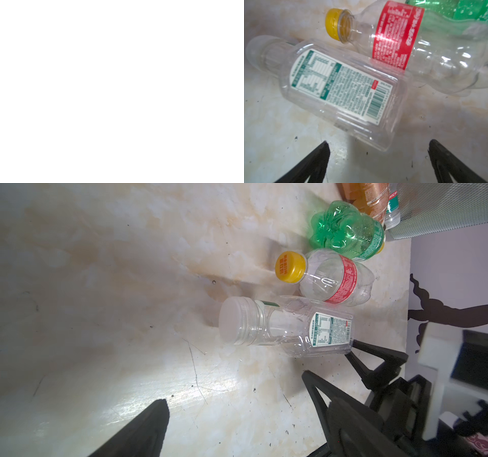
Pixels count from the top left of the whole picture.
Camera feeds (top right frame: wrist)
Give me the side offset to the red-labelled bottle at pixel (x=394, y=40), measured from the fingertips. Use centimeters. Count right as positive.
1.4
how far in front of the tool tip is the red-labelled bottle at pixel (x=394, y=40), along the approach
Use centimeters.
2.7
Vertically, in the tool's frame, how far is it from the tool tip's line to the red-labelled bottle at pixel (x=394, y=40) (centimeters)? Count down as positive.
-8.2
